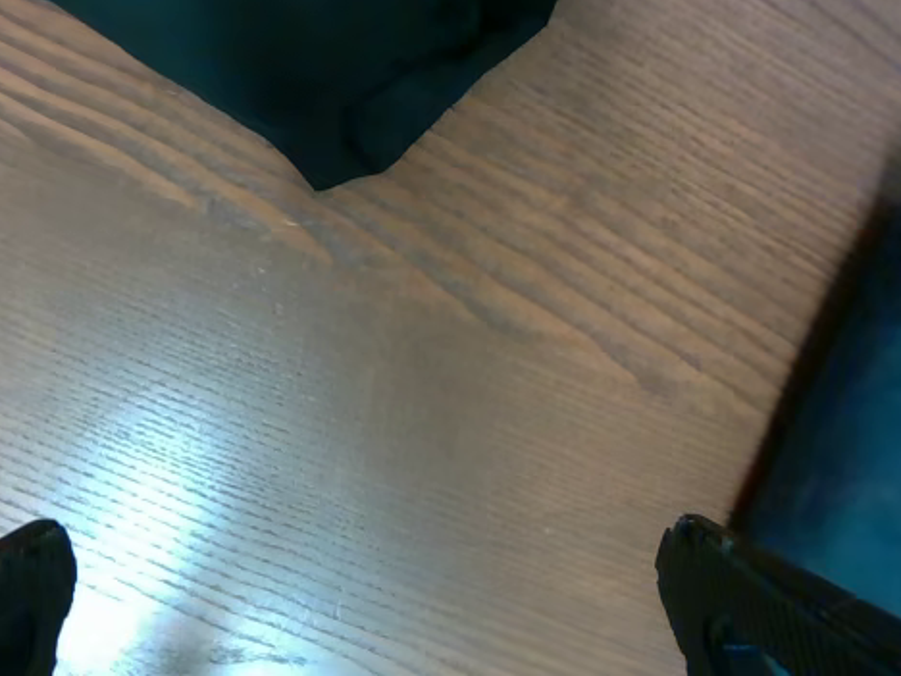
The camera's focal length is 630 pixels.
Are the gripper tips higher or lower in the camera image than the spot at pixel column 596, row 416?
lower

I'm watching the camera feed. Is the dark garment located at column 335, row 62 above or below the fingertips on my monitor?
above

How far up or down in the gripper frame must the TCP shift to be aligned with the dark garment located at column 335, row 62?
up by 0.060 metres

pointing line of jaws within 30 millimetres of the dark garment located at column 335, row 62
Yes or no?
no

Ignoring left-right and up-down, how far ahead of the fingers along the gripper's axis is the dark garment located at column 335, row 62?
approximately 0.177 metres

